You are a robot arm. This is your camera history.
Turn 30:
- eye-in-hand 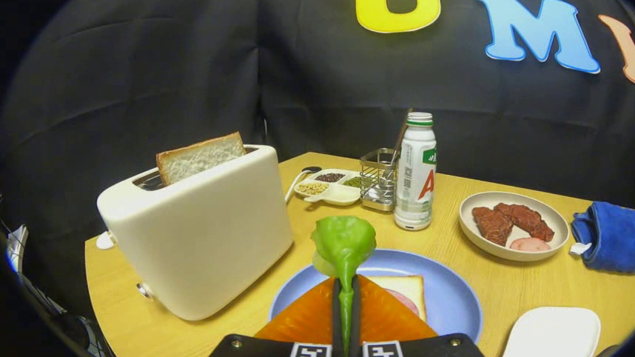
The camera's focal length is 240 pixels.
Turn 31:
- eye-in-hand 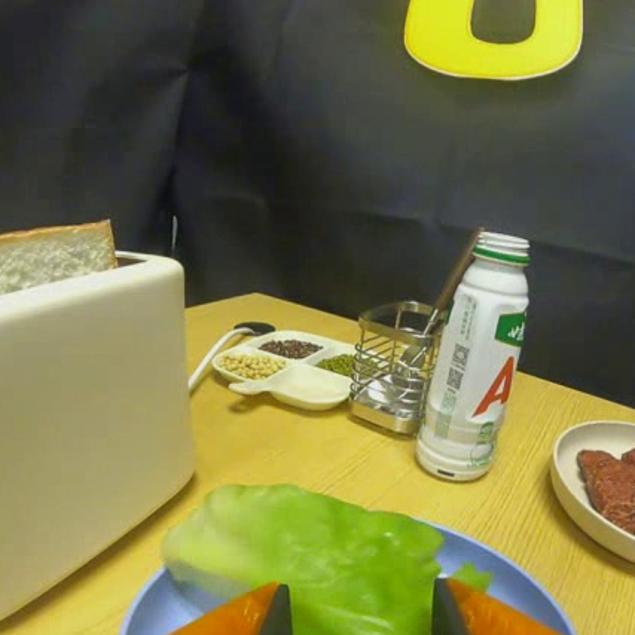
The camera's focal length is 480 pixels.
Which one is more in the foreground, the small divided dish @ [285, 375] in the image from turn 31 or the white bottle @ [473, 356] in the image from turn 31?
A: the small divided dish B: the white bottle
B
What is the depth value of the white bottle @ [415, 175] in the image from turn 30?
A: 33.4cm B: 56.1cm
A
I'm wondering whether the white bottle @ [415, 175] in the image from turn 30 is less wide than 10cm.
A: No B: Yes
B
